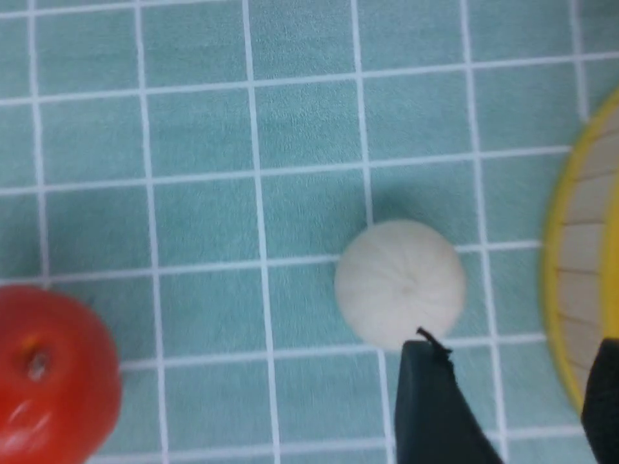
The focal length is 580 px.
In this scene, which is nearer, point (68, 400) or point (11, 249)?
point (68, 400)

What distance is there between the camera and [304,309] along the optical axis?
259 mm

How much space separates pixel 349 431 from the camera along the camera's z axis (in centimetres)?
25.5

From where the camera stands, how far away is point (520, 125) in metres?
0.27

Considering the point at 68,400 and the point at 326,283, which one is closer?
the point at 68,400

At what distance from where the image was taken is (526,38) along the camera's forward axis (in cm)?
26.8

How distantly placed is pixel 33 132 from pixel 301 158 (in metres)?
0.12

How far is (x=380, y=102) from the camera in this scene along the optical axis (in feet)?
0.87

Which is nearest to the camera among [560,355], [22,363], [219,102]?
[22,363]

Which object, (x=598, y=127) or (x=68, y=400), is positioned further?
(x=598, y=127)

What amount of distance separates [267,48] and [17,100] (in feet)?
0.39

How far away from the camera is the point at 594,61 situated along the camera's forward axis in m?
0.27

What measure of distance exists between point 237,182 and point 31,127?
98 millimetres

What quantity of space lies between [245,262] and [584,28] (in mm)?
185

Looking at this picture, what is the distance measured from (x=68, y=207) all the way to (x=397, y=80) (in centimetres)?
16.0

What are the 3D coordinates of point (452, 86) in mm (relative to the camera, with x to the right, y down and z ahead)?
(64, -65, 266)

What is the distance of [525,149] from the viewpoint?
26.4 centimetres

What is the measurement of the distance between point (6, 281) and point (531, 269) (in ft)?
0.77

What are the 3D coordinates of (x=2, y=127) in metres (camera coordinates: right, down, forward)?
(-0.141, -0.048, 0.264)

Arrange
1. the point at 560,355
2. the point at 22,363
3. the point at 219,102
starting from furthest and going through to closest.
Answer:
the point at 219,102, the point at 560,355, the point at 22,363

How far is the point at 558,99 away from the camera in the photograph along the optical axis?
26.6 cm

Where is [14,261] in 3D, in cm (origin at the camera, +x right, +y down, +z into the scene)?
(-13.3, 1.4, 26.0)

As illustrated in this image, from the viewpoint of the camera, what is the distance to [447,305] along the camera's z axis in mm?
229
